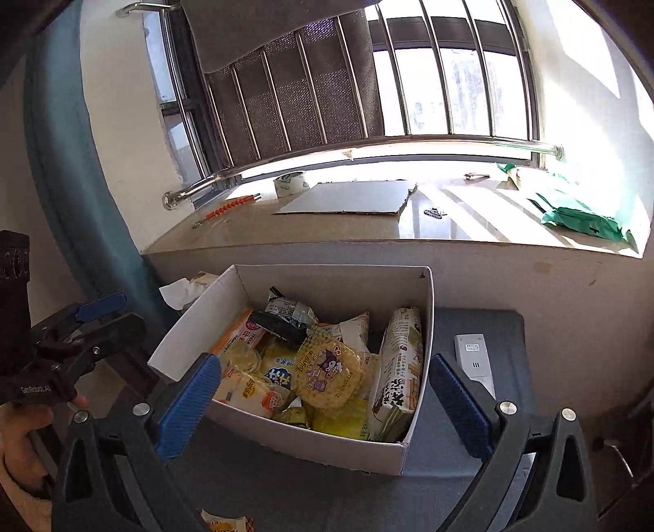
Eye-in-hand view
Query: how far away is the point at x=378, y=109 from the camera in this shot
Result: 0.595 metres
Query: Distance of the point at x=272, y=436 from the lens?
Result: 0.195 metres
Query: Determine whether the point at x=230, y=482 is located at a distance greater than 0.099 metres from the camera.
Result: yes
Query: Find the real distance, not the image one, between the point at x=230, y=482 and the point at x=272, y=436.
Result: 0.119 metres
Query: What distance is there between the point at x=386, y=403 and the point at x=378, y=109?
Result: 0.739 metres
Query: what depth is the point at x=504, y=368 at
Result: 0.255 metres
Query: How far does the point at x=161, y=208 lie from the point of view of this shot?
Result: 0.684 metres
